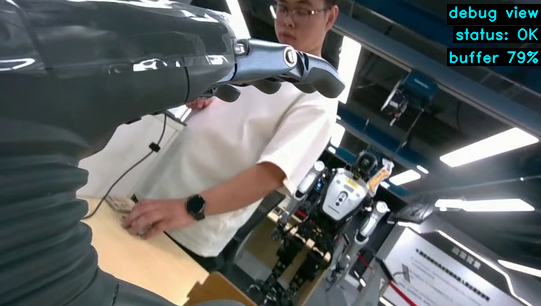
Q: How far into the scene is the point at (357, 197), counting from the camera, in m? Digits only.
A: 2.07
